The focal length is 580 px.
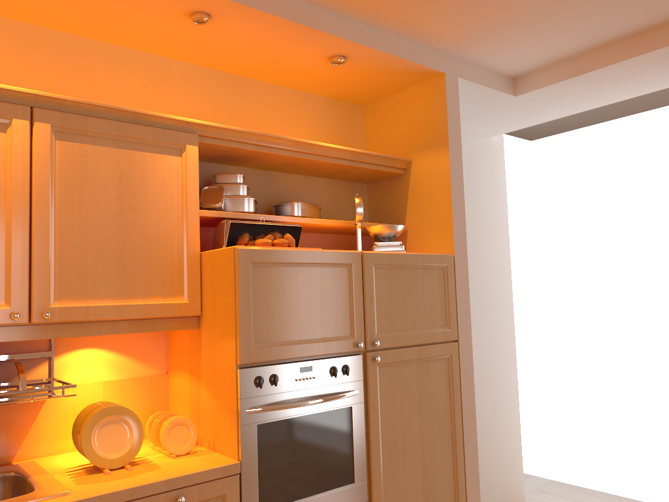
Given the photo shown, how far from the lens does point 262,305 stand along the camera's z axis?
2.10 metres

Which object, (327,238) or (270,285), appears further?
(327,238)

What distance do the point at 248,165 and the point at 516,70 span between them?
5.10 feet

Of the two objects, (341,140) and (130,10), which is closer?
(130,10)

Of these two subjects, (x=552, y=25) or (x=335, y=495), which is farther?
(x=552, y=25)

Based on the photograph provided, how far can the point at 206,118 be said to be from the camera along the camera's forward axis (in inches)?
106

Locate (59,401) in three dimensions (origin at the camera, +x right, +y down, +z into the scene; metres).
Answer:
(-1.04, 0.57, 2.19)

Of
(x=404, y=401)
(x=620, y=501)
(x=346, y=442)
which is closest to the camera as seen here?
(x=346, y=442)

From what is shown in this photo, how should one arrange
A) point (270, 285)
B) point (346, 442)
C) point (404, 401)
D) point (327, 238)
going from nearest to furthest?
1. point (270, 285)
2. point (346, 442)
3. point (404, 401)
4. point (327, 238)

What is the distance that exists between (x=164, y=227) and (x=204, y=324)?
40 cm

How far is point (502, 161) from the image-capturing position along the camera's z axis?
13.7 ft

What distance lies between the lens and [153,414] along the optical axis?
223 cm

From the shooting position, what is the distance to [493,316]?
3.95m

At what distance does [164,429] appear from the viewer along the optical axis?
2076mm

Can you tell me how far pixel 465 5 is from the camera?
2.41m

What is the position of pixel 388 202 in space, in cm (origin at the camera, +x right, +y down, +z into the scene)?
(29, -27, 317)

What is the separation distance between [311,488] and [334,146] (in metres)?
1.48

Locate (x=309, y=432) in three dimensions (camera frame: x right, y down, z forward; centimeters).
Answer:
(-9, 68, 218)

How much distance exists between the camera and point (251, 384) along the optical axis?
2.04 metres

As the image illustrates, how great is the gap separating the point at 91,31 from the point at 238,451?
1.73m

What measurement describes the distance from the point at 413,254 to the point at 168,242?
108cm

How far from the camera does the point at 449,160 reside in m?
2.84

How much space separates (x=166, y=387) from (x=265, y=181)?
1.08m
